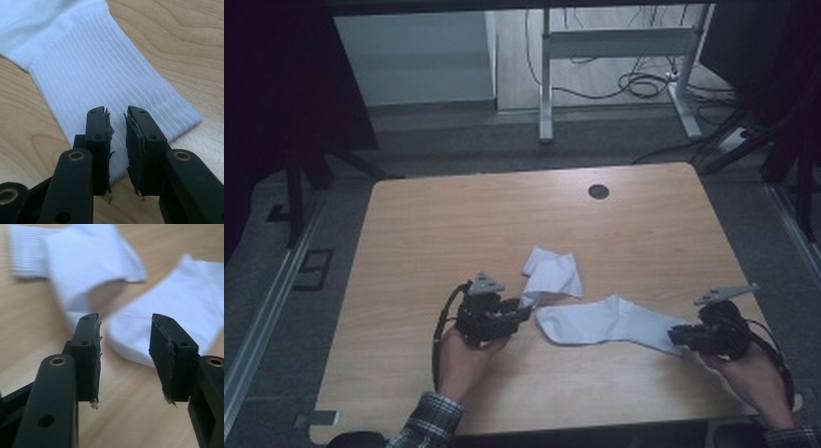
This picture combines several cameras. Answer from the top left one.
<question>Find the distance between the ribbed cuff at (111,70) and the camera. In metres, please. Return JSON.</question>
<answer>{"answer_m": 0.127}</answer>
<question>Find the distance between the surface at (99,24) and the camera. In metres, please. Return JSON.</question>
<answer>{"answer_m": 0.147}</answer>
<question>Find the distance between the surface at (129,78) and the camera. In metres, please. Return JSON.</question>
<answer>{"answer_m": 0.121}</answer>
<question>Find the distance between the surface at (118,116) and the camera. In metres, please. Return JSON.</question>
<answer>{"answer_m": 0.112}</answer>
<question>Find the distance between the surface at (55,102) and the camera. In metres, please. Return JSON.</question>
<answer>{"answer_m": 0.129}</answer>
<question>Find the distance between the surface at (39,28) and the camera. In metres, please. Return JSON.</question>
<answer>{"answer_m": 0.160}</answer>
